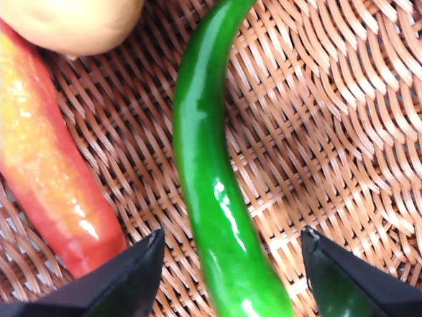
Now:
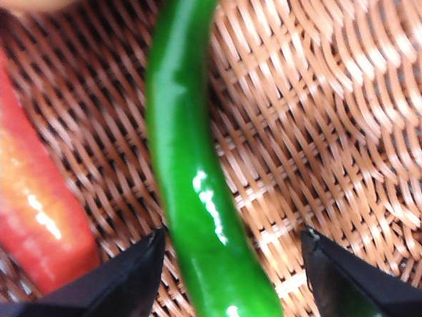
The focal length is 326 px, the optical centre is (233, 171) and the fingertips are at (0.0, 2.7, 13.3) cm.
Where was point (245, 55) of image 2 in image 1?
[255, 85]
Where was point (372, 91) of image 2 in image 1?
[364, 114]
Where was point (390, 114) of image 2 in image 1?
[381, 134]
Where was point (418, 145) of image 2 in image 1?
[406, 159]
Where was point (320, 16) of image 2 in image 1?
[318, 52]
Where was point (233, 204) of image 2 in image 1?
[247, 212]
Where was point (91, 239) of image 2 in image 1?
[123, 244]
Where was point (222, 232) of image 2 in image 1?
[239, 235]
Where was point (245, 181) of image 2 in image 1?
[256, 193]
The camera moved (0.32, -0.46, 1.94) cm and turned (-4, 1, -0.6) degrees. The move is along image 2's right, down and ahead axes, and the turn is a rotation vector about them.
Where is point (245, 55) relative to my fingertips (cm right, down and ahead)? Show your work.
In image 1: (255, 85)
Lens distortion: small
With the camera's turn undone = (255, 85) rotated by (4, -1, 0.6) degrees = (251, 60)
Parallax in x = 251 - 245 = 6 px, too small to triangulate
Estimated depth: about 13.0 cm
Right of the camera = (x - centre x) * depth / focal length = (245 - 233) * 13.0 / 326 = 0.5 cm
Down from the camera = (y - centre y) * depth / focal length = (55 - 171) * 13.0 / 326 = -4.6 cm
From the fingertips = (right, down, depth) - fingertips = (0.5, -4.6, 13.0) - (0.0, 2.7, 13.3) = (0.5, -7.3, -0.3) cm
If I closed now, would that point be between the fingertips? no
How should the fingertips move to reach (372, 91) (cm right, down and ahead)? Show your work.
In image 1: (364, 114)
Lens distortion: small
With the camera's turn undone = (364, 114) rotated by (4, -1, 0.6) degrees = (360, 92)
Parallax in x = 360 - 372 = -12 px
Pixels from centre = 360 - 233 = 127 px
Depth = (focal length * move right - pixels from centre * move ahead) / parallax = (326 * 0.32 - 127 * 1.94) / (-12) = (104.32 - 246.38) / (-12) = -142.06 / (-12) = 11.8 cm
Right of the camera = (x - centre x) * depth / focal length = (372 - 233) * 11.8 / 326 = 5.0 cm
Down from the camera = (y - centre y) * depth / focal length = (91 - 171) * 11.8 / 326 = -2.9 cm
From the fingertips = (right, down, depth) - fingertips = (5.0, -2.9, 11.8) - (0.0, 2.7, 13.3) = (5.0, -5.6, -1.5) cm
If I closed now, would that point be between the fingertips? no
